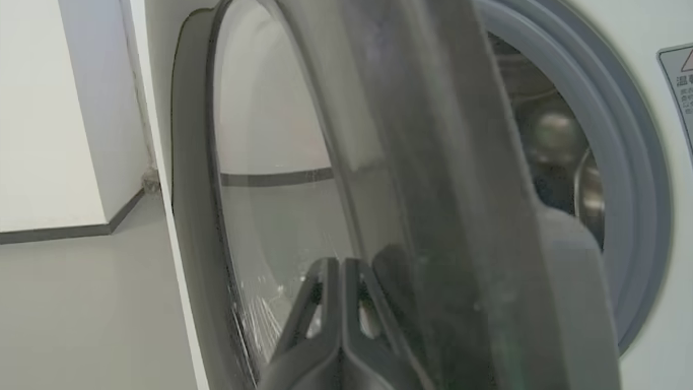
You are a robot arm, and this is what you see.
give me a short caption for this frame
Gripper at an open washing machine door
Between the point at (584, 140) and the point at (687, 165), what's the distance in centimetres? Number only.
4.6
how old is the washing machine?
Can't tell from a photo.
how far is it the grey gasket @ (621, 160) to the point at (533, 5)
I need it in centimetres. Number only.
8.8
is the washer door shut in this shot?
No, the door is open.
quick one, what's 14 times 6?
84
